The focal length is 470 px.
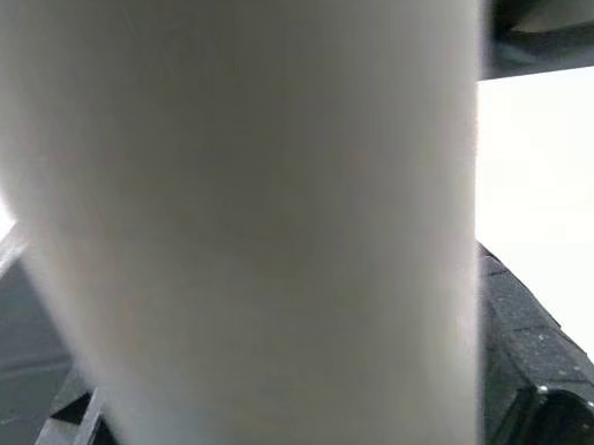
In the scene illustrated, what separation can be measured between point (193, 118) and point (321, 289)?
0.022 m

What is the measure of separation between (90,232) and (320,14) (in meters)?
0.032

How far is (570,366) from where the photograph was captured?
0.206ft

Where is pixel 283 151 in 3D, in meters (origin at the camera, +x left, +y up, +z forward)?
(0.001, 0.007, 0.043)

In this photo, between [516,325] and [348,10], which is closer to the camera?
[348,10]

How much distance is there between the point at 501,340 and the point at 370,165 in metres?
0.034

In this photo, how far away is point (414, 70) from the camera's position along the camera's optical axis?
44 mm

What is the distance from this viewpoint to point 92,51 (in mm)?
39

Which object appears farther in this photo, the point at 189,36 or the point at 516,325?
the point at 516,325

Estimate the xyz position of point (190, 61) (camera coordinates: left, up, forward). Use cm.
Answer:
(0.9, 1.4, 4.0)

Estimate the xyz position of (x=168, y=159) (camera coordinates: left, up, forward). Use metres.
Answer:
(0.012, 0.006, 0.043)

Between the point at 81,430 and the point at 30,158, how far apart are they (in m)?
0.037

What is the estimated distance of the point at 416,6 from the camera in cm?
4.2

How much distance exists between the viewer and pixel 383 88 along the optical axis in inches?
1.70

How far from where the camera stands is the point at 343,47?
1.60 inches

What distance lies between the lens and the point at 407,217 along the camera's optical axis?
49 millimetres

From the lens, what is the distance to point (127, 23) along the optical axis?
0.124 ft

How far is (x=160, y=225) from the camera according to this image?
0.047 metres
